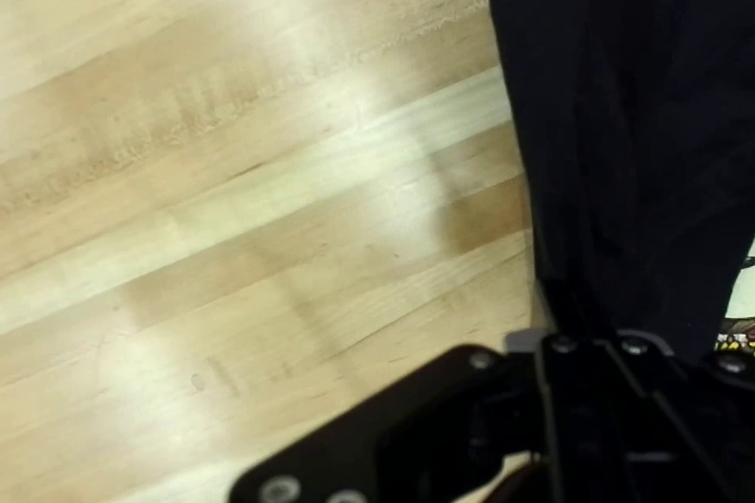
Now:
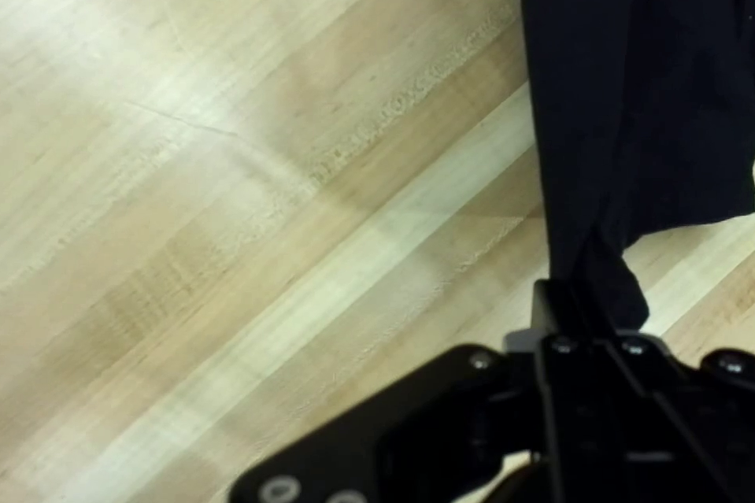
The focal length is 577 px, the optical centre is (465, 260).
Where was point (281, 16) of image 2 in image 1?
[2, 65]
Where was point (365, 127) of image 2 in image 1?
[58, 183]
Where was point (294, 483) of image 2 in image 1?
on the gripper
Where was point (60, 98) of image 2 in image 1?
out of view
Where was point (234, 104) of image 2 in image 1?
out of view
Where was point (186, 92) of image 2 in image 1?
out of view
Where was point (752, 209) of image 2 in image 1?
hidden
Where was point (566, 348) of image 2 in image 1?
on the gripper
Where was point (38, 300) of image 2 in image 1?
out of view
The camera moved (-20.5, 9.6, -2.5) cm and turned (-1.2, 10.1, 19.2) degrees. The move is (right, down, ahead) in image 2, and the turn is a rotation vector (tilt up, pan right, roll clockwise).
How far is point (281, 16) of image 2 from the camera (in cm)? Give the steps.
In image 1: (2, 65)
Lens distortion: small
With the camera's turn undone = (2, 65) rotated by (1.2, -10.1, -19.2) degrees = (-250, 228)
Disparity in x = -250 − 281 = -531 px
Pixels from centre = -250 − 465 = -715 px
Depth = (focal length × move right − pixels from centre × move ahead) / disparity = (577 × (-20.5) − (-715) × (-2.5)) / (-531) = (-11828.5 − 1787.5) / (-531) = -13616 / (-531) = 25.6 cm
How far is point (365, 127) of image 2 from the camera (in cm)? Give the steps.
In image 1: (58, 183)
Lens distortion: small
With the camera's turn undone = (58, 183) rotated by (1.2, -10.1, -19.2) degrees = (-122, 337)
Disparity in x = -122 − 365 = -487 px
Pixels from centre = -122 − 465 = -587 px
Depth = (focal length × move right − pixels from centre × move ahead) / disparity = (577 × (-20.5) − (-587) × (-2.5)) / (-487) = (-11828.5 − 1467.5) / (-487) = -13296 / (-487) = 27.3 cm
